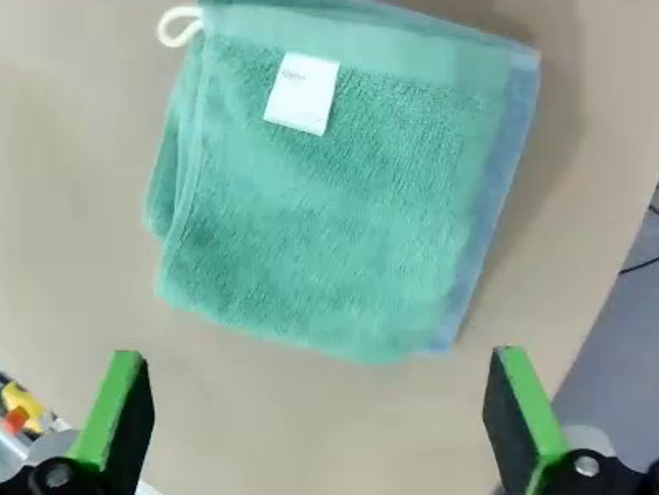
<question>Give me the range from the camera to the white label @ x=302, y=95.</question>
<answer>Roughly 253 mm from the viewpoint.</answer>
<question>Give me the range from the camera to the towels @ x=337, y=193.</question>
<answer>Roughly 266 mm from the viewpoint.</answer>
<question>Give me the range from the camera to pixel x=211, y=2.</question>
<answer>Roughly 277 mm from the viewpoint.</answer>
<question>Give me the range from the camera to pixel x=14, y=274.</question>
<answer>Roughly 583 mm from the viewpoint.</answer>
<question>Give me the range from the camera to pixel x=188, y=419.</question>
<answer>Roughly 520 mm from the viewpoint.</answer>
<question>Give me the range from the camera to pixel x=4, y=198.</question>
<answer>Roughly 530 mm from the viewpoint.</answer>
